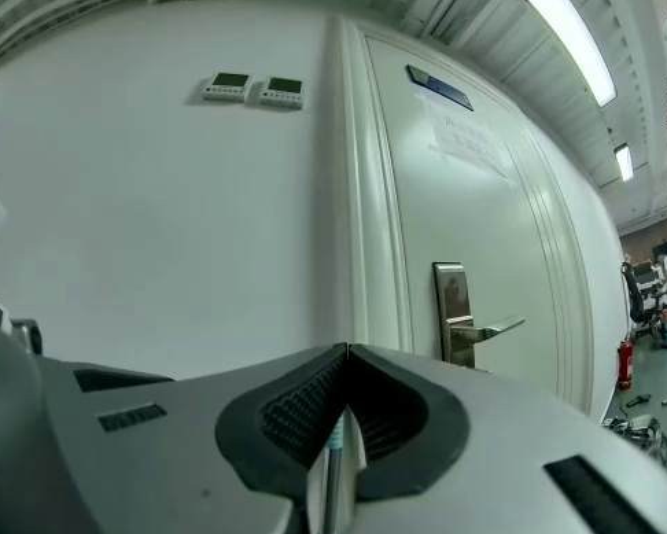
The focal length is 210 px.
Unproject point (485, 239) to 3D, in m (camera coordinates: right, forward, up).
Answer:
(0.356, 0.412, 0.056)

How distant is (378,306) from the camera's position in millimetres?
302

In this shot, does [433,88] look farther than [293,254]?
Yes

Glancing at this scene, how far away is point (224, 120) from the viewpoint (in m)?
0.290

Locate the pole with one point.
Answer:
(328,477)

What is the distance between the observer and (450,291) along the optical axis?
0.341 metres

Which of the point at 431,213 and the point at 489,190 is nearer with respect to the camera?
the point at 431,213

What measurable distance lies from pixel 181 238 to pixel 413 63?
93.2cm

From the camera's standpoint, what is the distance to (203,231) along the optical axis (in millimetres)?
257

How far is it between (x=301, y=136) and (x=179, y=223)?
0.810 feet

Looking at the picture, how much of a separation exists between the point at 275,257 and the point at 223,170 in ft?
0.525

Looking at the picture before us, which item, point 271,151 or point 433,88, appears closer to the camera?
point 271,151

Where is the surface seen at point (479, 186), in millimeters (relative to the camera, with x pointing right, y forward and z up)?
(393, 450, 209)

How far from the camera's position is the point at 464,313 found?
1.109ft

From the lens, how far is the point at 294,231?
292 millimetres

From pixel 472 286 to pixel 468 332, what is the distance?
117 millimetres

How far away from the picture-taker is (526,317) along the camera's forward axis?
0.412 meters

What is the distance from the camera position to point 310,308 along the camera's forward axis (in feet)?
0.917
